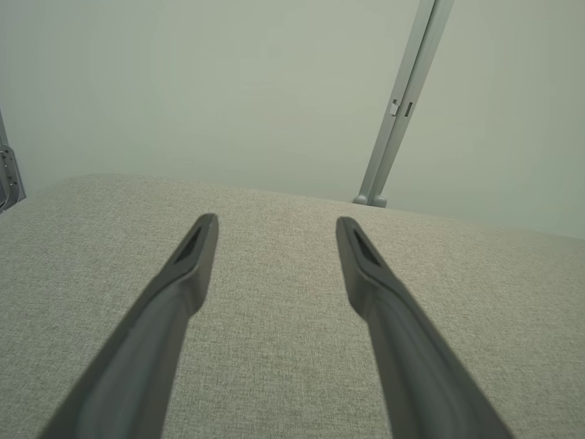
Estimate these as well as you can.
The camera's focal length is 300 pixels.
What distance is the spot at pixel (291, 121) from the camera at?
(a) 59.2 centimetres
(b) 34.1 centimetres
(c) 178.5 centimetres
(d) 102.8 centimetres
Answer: (a) 59.2 centimetres
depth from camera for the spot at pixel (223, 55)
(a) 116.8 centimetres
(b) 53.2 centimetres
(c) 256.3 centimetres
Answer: (b) 53.2 centimetres
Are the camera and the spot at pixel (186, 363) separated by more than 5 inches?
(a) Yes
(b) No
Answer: (a) Yes
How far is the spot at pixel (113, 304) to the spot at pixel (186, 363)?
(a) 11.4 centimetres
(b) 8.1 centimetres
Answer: (b) 8.1 centimetres
